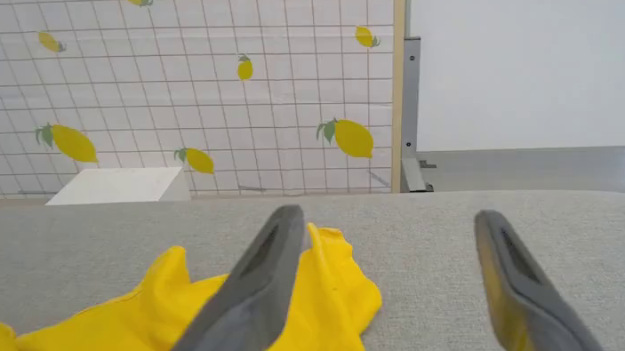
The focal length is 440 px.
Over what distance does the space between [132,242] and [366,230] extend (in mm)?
203

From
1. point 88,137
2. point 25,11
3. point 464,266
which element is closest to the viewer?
point 464,266

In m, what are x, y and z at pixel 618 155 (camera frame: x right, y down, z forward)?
(0.876, -0.059, 1.145)

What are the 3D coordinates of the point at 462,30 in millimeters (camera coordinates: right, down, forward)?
(342, -329, 958)

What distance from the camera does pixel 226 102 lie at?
0.909m

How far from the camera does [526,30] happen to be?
0.941 meters

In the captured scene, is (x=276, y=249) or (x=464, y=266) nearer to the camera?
(x=276, y=249)

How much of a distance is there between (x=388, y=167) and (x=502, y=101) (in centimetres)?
35.8

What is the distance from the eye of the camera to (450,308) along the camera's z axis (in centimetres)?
29.1

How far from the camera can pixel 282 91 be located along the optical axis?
0.883m

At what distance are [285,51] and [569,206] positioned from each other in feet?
1.951

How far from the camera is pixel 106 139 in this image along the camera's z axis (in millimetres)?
980

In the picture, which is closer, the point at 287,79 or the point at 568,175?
the point at 287,79

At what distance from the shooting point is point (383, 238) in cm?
37.3

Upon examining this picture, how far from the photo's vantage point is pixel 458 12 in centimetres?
94.1

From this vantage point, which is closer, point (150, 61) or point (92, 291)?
point (92, 291)

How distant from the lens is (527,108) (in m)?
1.033

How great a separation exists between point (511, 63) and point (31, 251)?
97.3 centimetres

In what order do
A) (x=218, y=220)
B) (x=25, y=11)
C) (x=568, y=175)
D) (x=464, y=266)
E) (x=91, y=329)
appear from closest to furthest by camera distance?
(x=91, y=329), (x=464, y=266), (x=218, y=220), (x=25, y=11), (x=568, y=175)

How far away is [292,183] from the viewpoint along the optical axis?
98.5cm

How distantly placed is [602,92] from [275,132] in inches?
31.47

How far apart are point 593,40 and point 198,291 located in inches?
40.66

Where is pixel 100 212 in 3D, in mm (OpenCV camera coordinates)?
(-203, 37, 456)
